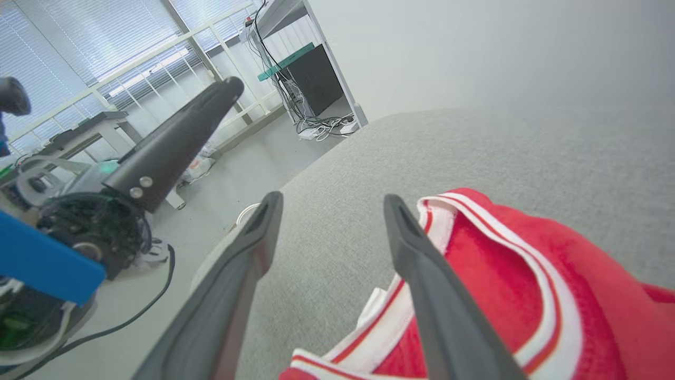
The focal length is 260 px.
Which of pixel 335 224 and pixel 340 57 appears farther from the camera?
pixel 340 57

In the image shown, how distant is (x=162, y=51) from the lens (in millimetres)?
2392

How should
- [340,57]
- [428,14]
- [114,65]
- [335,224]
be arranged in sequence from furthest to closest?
1. [114,65]
2. [340,57]
3. [428,14]
4. [335,224]

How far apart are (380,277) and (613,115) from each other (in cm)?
29.0

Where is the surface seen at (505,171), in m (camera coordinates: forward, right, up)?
(0.240, 0.161, 0.016)

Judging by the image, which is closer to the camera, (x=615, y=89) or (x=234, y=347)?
(x=234, y=347)

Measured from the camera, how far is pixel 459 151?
0.302 metres

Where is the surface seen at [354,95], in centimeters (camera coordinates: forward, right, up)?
(113.5, 8.6, 40.8)

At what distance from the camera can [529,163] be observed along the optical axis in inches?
9.27

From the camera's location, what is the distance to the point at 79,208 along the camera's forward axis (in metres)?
0.099

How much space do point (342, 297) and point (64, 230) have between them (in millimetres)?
177

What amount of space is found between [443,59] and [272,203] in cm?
75.5

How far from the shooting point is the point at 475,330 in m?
0.056

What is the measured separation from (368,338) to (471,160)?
8.48 inches

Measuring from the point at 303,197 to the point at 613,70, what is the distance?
1.883 ft

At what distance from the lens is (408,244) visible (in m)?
0.079

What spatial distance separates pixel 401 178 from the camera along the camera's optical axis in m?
0.306

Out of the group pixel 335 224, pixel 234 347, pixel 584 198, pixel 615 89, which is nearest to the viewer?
pixel 234 347

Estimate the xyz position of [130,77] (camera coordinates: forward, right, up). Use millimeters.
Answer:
(2361, -1917, 1038)

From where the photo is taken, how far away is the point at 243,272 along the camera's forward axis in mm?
72

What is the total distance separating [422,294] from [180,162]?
0.116 metres

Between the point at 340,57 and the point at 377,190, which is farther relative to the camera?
the point at 340,57

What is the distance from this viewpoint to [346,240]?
26.0cm
